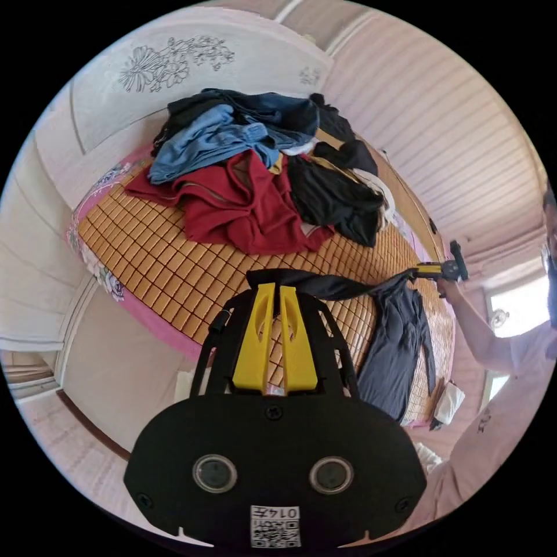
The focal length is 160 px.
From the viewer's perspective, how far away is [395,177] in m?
1.037

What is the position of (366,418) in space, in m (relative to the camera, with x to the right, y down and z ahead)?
(0.031, 0.048, 0.042)

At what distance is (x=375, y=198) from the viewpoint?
1.458ft

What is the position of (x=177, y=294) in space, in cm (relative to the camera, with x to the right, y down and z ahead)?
(-19.3, 1.8, 27.0)

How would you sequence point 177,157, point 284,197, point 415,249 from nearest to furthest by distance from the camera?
1. point 177,157
2. point 284,197
3. point 415,249

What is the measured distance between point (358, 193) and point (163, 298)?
608 millimetres

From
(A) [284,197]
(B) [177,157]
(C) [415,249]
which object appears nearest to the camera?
(B) [177,157]

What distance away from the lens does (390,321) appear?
0.457 meters

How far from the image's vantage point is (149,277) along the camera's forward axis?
252 millimetres

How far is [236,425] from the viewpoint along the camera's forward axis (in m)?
0.041

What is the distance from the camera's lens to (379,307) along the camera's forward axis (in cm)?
46.2

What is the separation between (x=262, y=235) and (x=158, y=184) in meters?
0.288

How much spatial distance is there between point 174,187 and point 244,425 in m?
0.396

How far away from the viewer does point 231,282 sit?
1.035 ft

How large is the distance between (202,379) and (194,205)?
0.331 m

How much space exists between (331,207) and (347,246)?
128 mm

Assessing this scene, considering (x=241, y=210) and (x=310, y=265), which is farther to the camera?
(x=310, y=265)

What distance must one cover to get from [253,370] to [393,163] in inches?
76.64

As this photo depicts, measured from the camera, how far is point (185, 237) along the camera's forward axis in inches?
11.66

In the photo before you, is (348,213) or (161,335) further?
(348,213)

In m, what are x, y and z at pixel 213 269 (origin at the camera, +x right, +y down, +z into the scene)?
(-0.133, -0.031, 0.308)

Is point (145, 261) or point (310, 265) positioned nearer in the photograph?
point (145, 261)

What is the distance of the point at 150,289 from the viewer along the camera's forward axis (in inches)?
9.84
